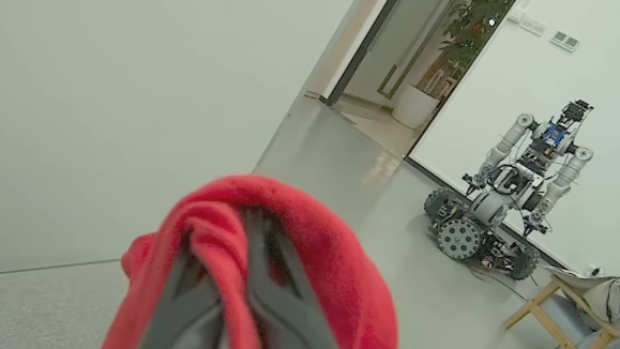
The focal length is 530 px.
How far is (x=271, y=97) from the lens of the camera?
1.176 m

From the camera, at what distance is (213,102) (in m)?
1.041

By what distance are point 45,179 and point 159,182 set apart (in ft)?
0.878

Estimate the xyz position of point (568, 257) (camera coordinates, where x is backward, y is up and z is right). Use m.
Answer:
(-3.313, -0.492, 1.502)

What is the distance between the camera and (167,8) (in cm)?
82.3

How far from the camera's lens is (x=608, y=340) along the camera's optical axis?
7.618 ft

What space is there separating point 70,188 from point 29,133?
6.38 inches

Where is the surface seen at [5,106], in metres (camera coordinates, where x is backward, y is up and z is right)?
(-0.707, 0.103, -0.445)

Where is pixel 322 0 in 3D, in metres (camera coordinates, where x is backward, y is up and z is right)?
(-1.100, 0.359, 0.025)

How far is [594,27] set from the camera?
3.311 meters

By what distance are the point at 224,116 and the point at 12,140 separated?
0.453 metres

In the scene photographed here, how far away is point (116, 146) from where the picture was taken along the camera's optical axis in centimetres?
91.6

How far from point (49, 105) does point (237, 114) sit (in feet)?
1.444

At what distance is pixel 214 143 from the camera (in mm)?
1131

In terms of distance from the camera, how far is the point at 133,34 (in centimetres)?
80.4

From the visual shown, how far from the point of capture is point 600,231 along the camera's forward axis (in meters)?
3.238

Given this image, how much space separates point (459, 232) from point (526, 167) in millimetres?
527
